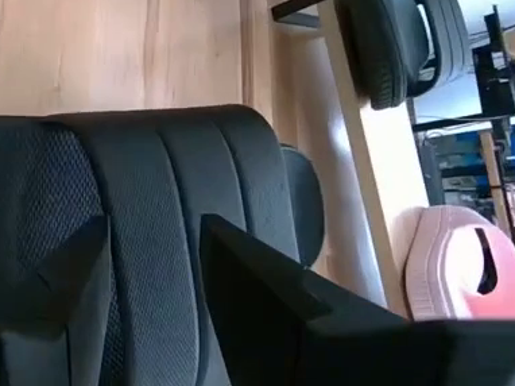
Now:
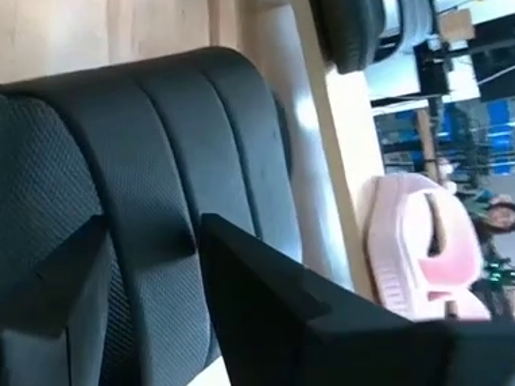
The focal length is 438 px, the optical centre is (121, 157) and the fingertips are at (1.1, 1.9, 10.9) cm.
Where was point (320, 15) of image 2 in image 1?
[353, 53]
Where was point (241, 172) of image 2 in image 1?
[244, 213]
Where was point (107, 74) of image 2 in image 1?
[131, 116]
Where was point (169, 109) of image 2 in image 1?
[179, 153]
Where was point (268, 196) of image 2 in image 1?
[271, 236]
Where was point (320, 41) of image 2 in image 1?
[353, 77]
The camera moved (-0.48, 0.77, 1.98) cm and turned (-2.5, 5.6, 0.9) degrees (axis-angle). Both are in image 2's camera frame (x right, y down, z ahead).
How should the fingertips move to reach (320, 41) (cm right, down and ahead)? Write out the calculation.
Same point in image 1: (353, 77)
Lens distortion: small
Corrected for the turn = (353, 77) rotated by (2.5, -5.6, -0.9) degrees = (301, 58)
Parallax in x = 301 - 320 = -19 px
Pixels from centre = 301 - 121 = 180 px
Depth = (focal length * move right - pixels from centre * move ahead) / parallax = (438 * (-0.48) - 180 * 1.98) / (-19) = (-210.24 - 356.4) / (-19) = -566.64 / (-19) = 29.8 cm
Right of the camera = (x - centre x) * depth / focal length = (320 - 121) * 29.8 / 438 = 13.5 cm
Down from the camera = (y - centre y) * depth / focal length = (41 - 157) * 29.8 / 438 = -7.9 cm
From the fingertips = (right, down, depth) - fingertips = (13.5, -7.9, 29.8) - (1.1, 1.9, 10.9) = (12.4, -9.8, 18.9) cm
Between the fingers? no
